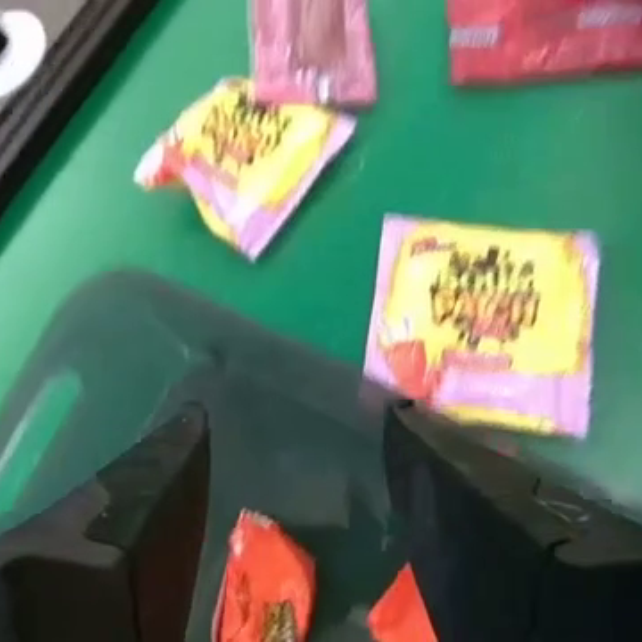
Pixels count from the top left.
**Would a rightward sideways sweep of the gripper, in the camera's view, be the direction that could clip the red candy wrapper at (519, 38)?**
yes

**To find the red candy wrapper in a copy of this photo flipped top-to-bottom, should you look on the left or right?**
right

